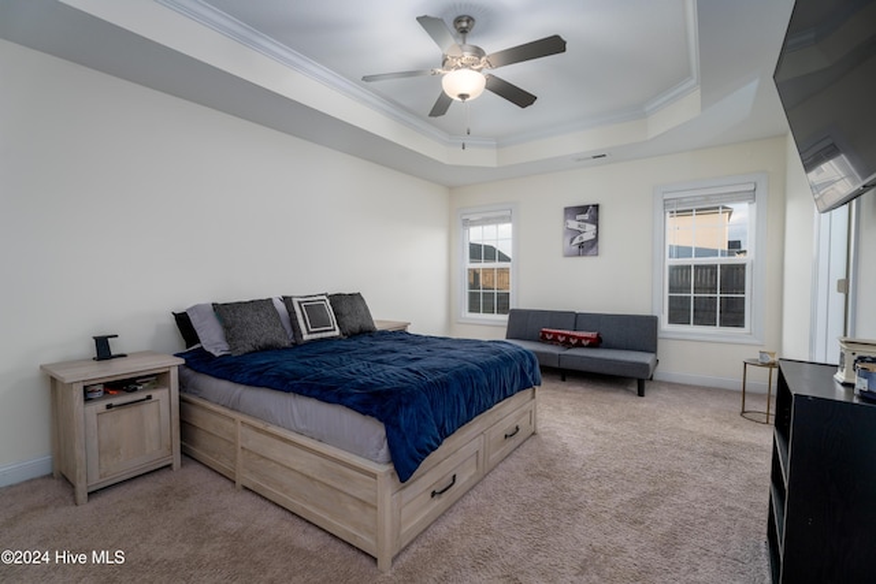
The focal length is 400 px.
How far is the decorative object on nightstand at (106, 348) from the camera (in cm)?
245.7
